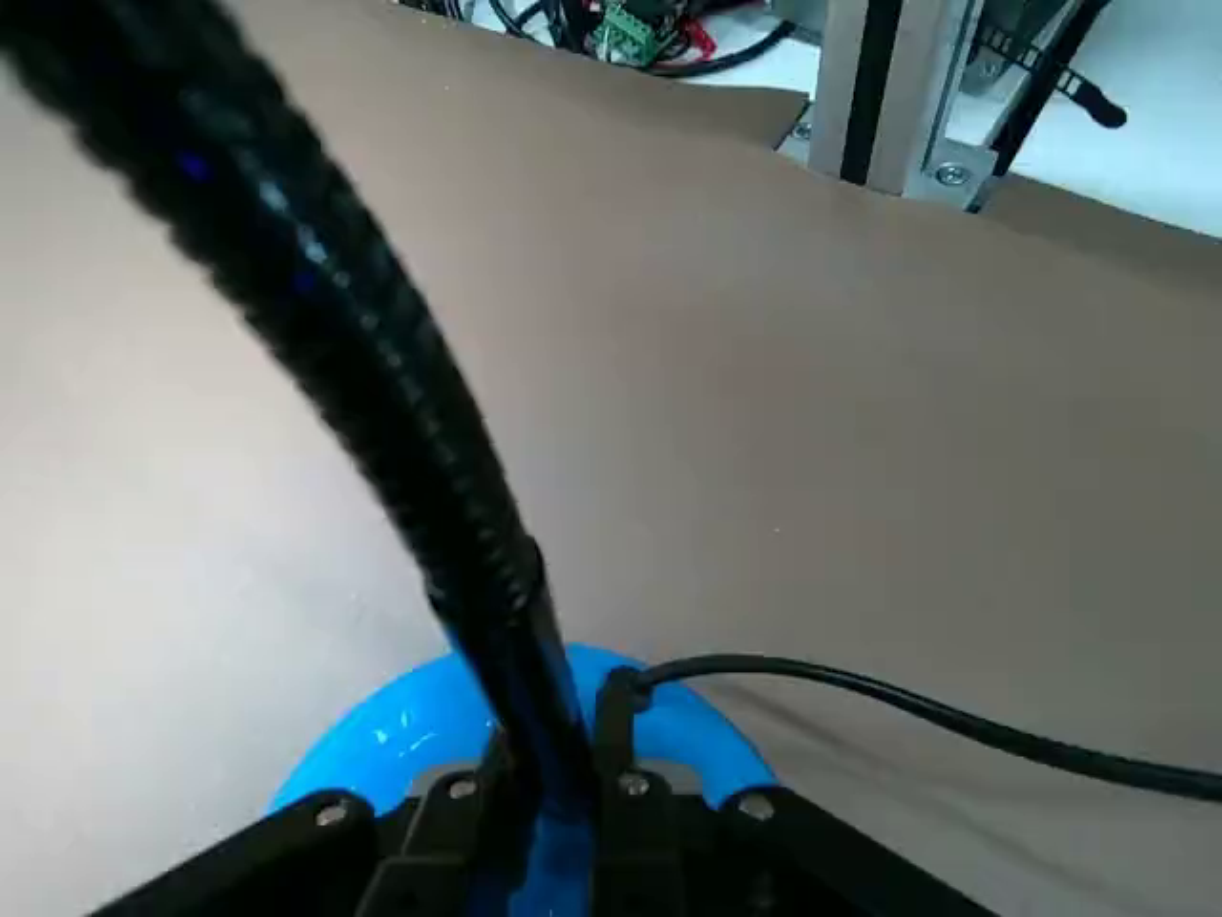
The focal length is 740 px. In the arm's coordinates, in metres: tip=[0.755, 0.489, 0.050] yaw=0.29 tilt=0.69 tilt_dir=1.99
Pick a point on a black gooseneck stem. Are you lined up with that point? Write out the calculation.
Black gooseneck stem: pixel (411, 402)
Going straight down, the gripper lands at: (573, 720)
Offset right in the image ≈ 0.008 m, after correcting for the viewing angle (in raw pixels, the point is left of the landing spot)
Offset up in the image ≈ -0.005 m, after correcting for the viewing angle (in raw pixels, the point is above the landing spot)
Image right, in the arm's axes = (cos(yaw), sin(yaw)) = (cos(0.29), sin(0.29)) = (0.958, 0.286)
Image up, in the arm's axes = (-sin(yaw), cos(yaw)) = (-0.286, 0.958)
Move = offset right * image right + offset up * image up = 0.008 * (0.958, 0.286) + (-0.005) * (-0.286, 0.958) = (0.009, -0.003) m
New position = tip + move = (0.755, 0.489) + (0.009, -0.003) = (0.764, 0.486) m
Distance to move = sqrt(0.009^2 + (-0.003)^2) = 0.009 m
Lined up (within 0.02 m)? 0.009 < 0.02, so yes
